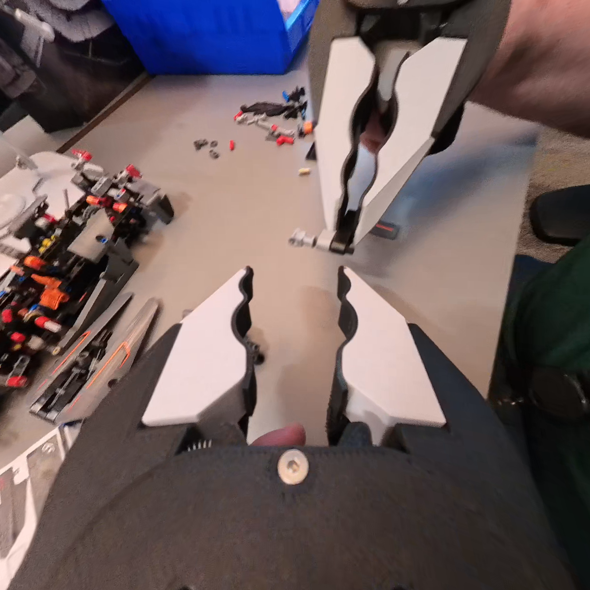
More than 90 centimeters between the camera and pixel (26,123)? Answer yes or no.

no

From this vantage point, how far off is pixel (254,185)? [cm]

approx. 28.4 centimeters

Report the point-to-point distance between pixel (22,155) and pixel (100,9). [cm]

approx. 26.7 centimeters

